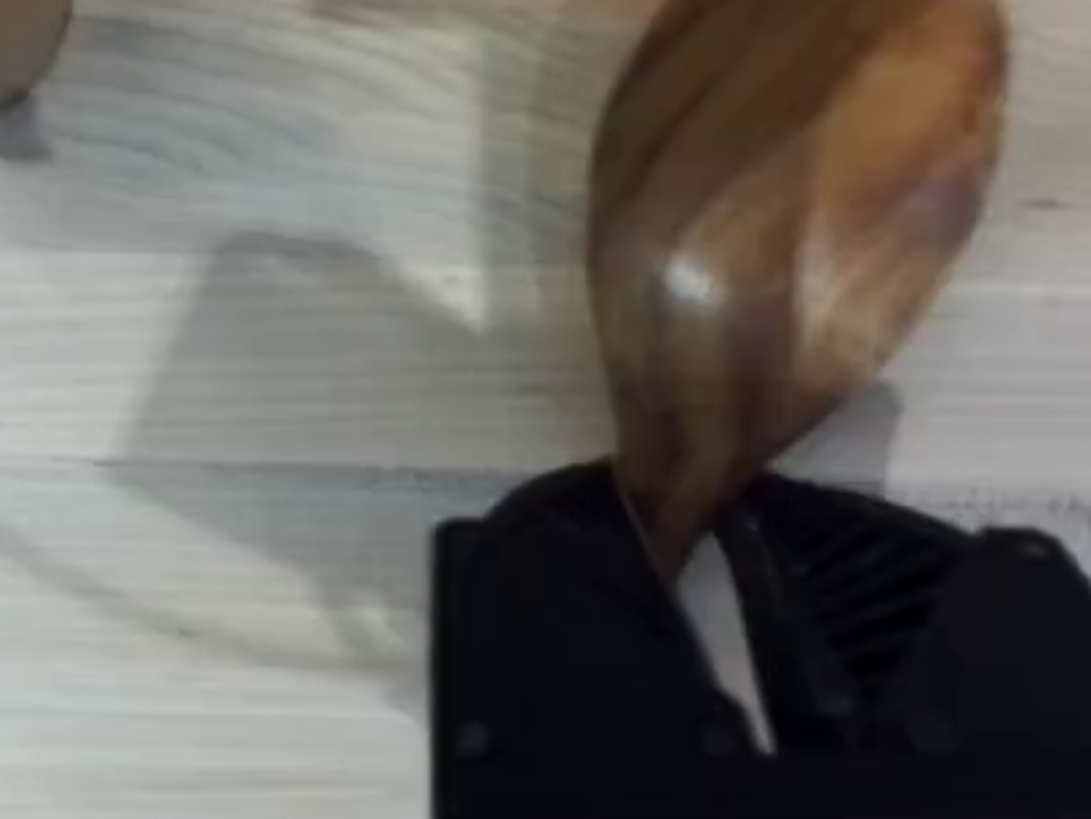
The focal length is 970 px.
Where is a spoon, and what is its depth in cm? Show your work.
Pixel: (808, 186)
Endpoints: (599, 123), (920, 316)
Apparent size = √((920 − 599)² + (316 − 123)²) = 375 px
Physical size ≈ 6.4 cm
Depth = focal length × physical size / apparent size = 970 × 6.4 / 375 = 16.6 cm
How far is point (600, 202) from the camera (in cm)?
17.4
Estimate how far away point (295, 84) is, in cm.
17.7
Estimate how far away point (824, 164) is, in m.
0.16
